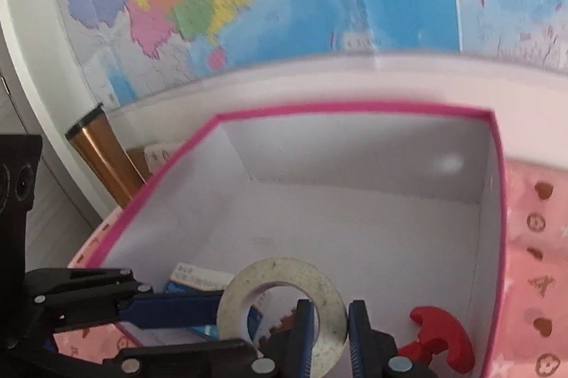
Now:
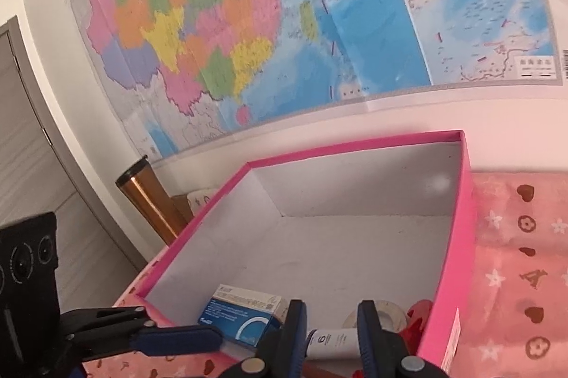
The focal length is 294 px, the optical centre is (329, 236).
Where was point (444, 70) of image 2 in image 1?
[479, 37]
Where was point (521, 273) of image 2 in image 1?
[529, 278]
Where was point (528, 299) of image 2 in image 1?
[537, 309]
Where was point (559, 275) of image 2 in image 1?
[566, 284]
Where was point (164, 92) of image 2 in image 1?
[128, 31]
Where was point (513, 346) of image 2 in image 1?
[523, 362]
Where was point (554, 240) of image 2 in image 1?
[561, 244]
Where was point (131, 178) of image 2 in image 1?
[82, 129]
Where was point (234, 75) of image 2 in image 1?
[212, 11]
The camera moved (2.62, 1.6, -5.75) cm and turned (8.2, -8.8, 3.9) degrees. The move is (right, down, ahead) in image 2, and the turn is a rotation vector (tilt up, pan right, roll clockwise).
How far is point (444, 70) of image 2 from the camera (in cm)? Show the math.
In image 1: (479, 37)
Lens distortion: too large to triangulate
Estimated depth: about 22.9 cm
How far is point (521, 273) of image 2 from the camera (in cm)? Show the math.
In image 1: (529, 278)
Lens distortion: too large to triangulate
Estimated depth: about 23.0 cm
